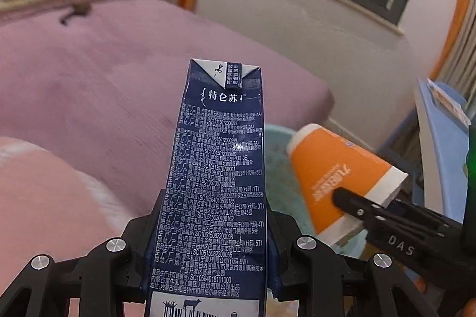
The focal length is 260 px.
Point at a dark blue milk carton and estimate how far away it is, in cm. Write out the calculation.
Pixel: (217, 190)
Endpoints: (162, 205), (266, 213)
Apparent span = sqrt((266 - 162)^2 + (213 - 205)^2) = 104 px
True span: about 4.0 cm
Depth = focal length * true span / apparent span = 260 * 4.0 / 104 = 10.0 cm
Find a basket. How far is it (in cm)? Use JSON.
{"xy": [280, 140], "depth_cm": 42.3}
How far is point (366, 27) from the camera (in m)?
1.386
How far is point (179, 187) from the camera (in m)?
0.099
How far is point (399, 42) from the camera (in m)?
1.278
